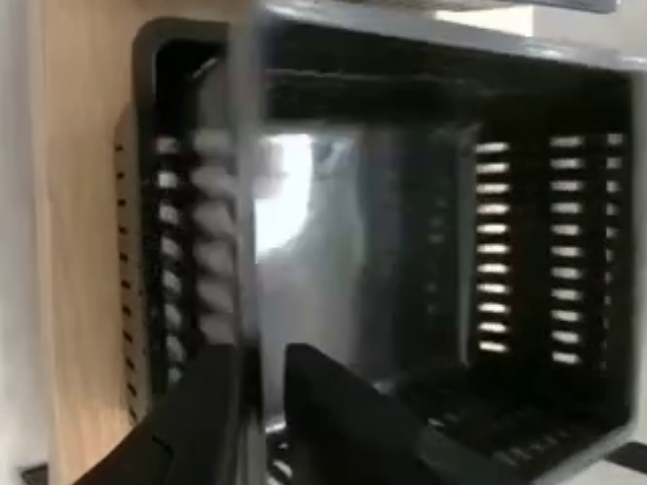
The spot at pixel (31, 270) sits 7.8 in from the camera.
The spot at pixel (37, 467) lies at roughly 7.8 in from the camera.
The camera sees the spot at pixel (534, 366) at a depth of 9.4 in.
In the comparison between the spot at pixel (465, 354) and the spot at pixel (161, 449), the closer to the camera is the spot at pixel (161, 449).
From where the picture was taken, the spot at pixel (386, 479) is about 2.6 in away.
